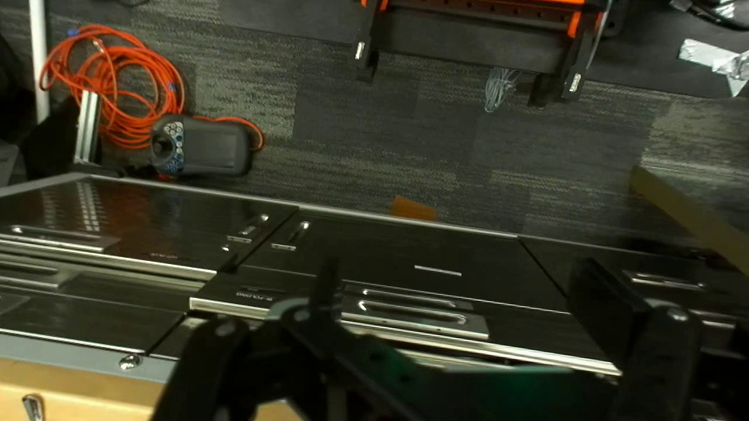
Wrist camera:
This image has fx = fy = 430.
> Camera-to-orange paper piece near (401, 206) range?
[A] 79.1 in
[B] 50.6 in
B
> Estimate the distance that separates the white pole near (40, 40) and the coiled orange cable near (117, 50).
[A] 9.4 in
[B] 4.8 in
A
